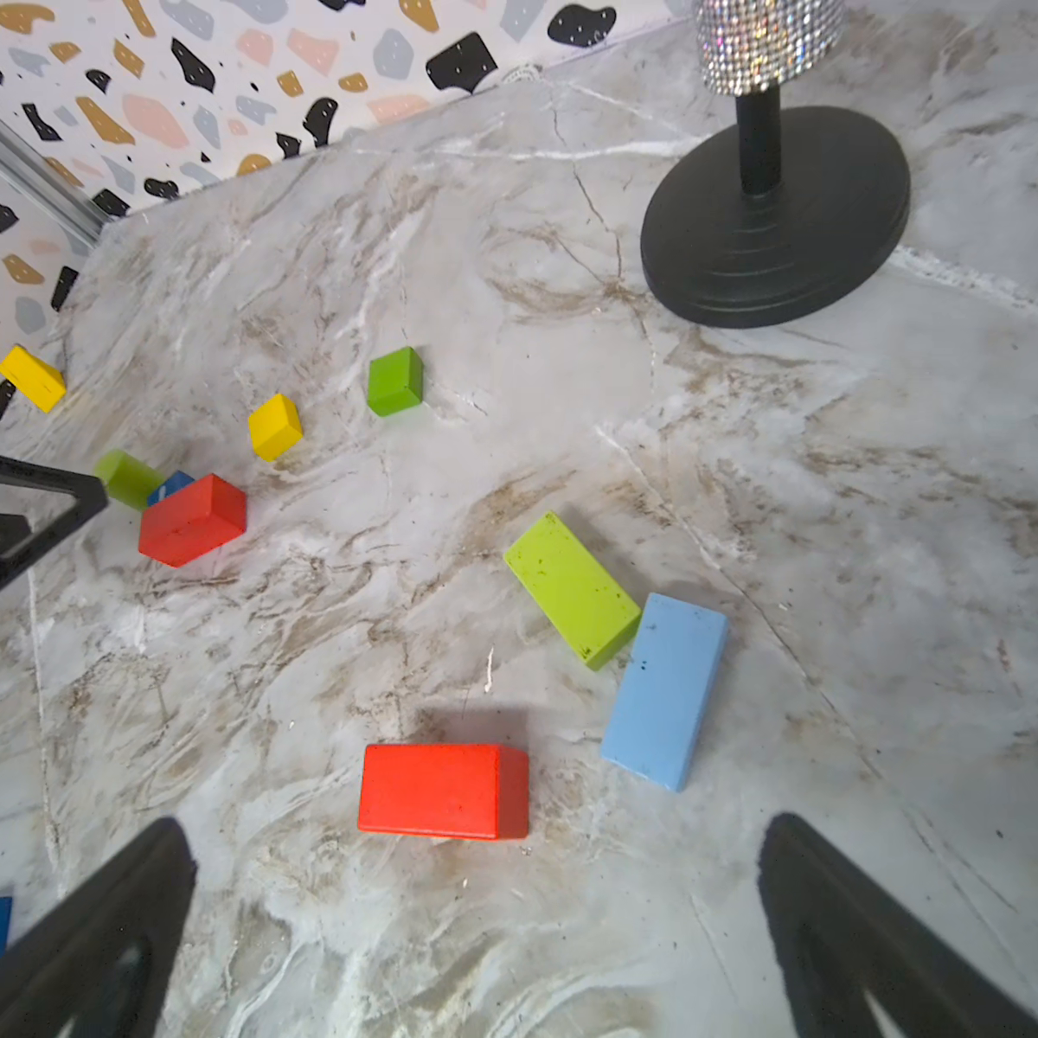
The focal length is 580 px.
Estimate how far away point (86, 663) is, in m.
0.386
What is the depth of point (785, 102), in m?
0.307
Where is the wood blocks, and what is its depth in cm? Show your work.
Pixel: (444, 789)
Endpoints: (362, 784), (528, 795)
Size in pixels = sqrt((528 - 362)^2 + (795 - 784)^2) = 166 px
Real size ≈ 6.5 cm
Distance from the camera = focal length * real size / size in pixels = 580 * 6.5 / 166 = 22.7 cm
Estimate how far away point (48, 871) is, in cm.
32.9
